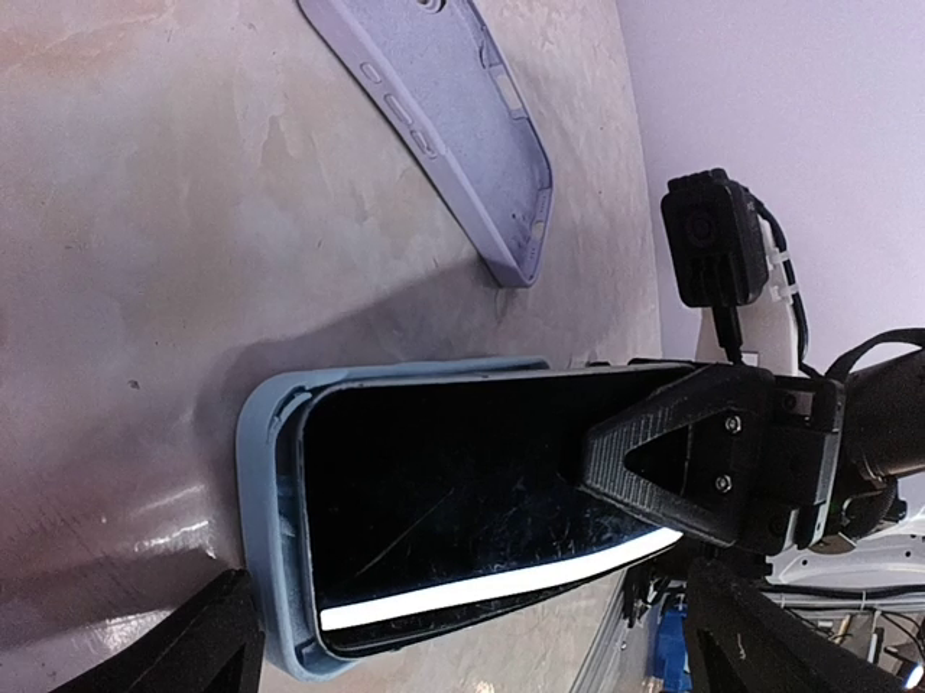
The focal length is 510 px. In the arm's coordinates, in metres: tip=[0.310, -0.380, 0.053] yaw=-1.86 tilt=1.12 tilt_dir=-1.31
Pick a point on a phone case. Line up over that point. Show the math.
Phone case: pixel (425, 57)
Spot straight below the gripper: (372, 575)
Error right in the picture ≈ 0.043 m
Error up in the picture ≈ 0.151 m
Picture right, in the arm's axes = (cos(yaw), sin(yaw)) = (cos(-1.86), sin(-1.86)) = (-0.285, -0.958)
Picture up, in the arm's axes = (-sin(yaw), cos(yaw)) = (0.958, -0.285)
Move = error right · picture right + error up · picture up = 0.043 · (-0.285, -0.958) + 0.151 · (0.958, -0.285) = (0.132, -0.084) m
Target = tip + move = (0.310, -0.380) + (0.132, -0.084) = (0.442, -0.464) m
Distance to move = √(0.132² + (-0.084)²) = 0.156 m
Lined up before the move (within 0.02 m)? 0.156 ≥ 0.02, so no
